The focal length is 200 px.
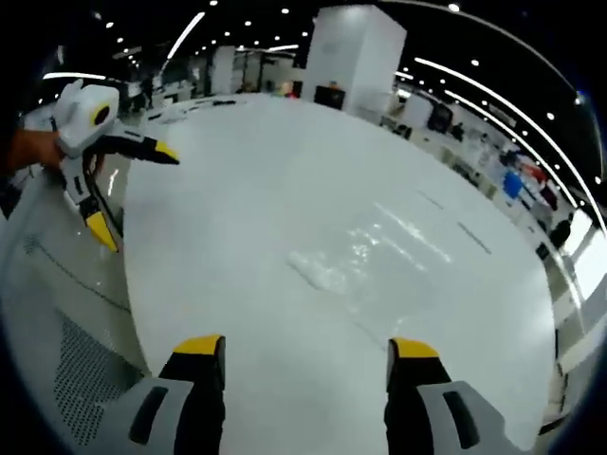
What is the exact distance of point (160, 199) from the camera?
24.6 centimetres

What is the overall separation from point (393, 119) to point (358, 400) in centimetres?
252.4

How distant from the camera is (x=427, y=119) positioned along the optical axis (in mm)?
1624

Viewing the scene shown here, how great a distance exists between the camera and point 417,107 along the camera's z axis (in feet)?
5.163

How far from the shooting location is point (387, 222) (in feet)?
0.989

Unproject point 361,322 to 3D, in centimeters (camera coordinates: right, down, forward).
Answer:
(5.6, 7.9, 18.0)

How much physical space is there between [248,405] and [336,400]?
0.071m

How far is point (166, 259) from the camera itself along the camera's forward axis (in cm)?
18.5

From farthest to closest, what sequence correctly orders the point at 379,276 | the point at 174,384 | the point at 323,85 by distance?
the point at 323,85, the point at 379,276, the point at 174,384

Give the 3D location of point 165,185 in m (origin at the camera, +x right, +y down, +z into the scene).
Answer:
(-0.235, -0.096, 0.272)

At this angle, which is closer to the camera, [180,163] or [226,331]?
[226,331]

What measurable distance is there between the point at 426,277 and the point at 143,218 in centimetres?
40.2

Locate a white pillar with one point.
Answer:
(356, 47)

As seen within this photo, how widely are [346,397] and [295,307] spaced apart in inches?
3.83

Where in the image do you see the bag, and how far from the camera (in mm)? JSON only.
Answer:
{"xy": [365, 256], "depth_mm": 242}

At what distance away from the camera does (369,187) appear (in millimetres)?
371

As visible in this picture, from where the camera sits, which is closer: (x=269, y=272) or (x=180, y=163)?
(x=269, y=272)

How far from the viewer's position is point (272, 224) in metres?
0.250

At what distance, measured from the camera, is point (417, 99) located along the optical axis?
151.3cm
